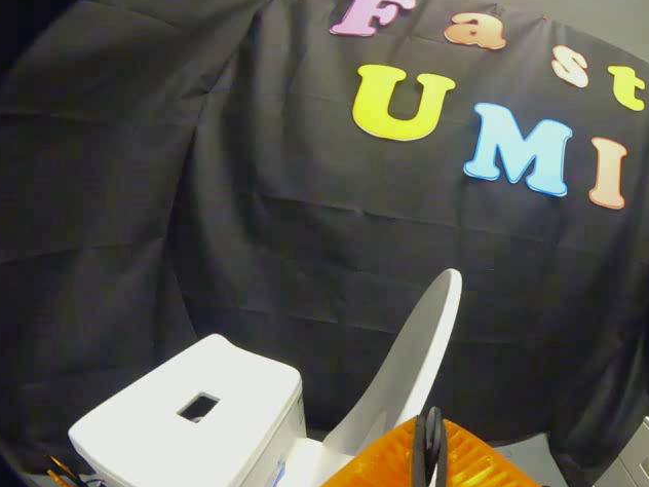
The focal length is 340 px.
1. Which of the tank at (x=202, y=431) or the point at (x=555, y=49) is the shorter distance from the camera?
The tank at (x=202, y=431).
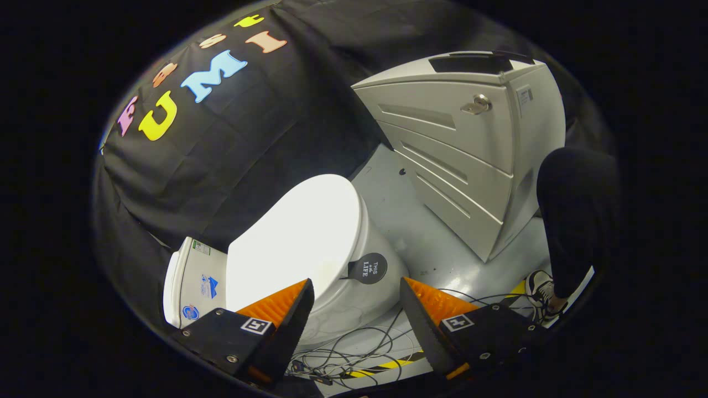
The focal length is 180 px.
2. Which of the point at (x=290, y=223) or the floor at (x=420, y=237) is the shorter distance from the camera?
The point at (x=290, y=223).
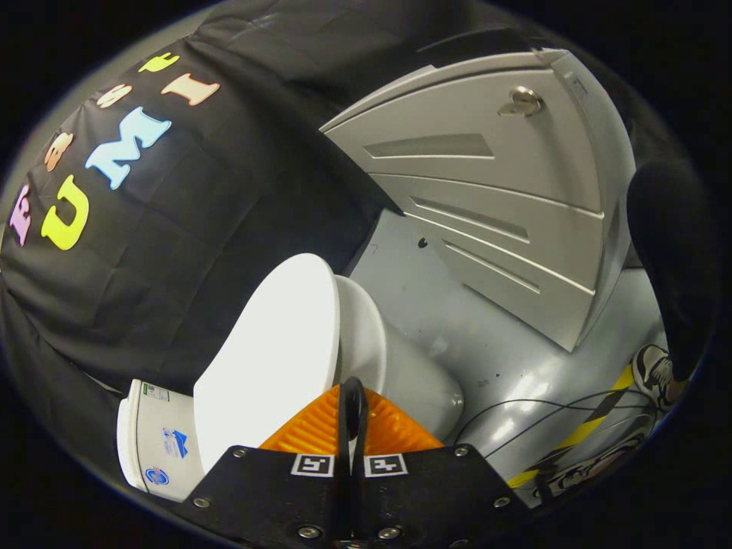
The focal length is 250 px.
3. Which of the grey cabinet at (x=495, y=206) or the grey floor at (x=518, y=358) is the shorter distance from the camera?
The grey cabinet.
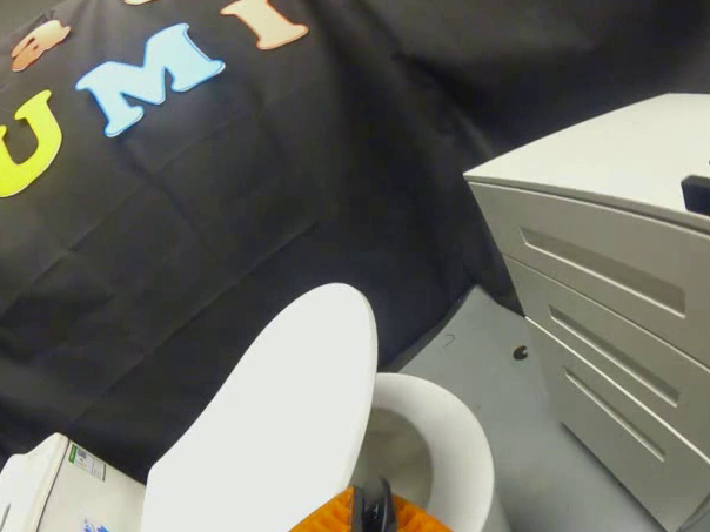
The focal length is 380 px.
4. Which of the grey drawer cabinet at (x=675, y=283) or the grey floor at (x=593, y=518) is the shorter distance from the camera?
The grey drawer cabinet.
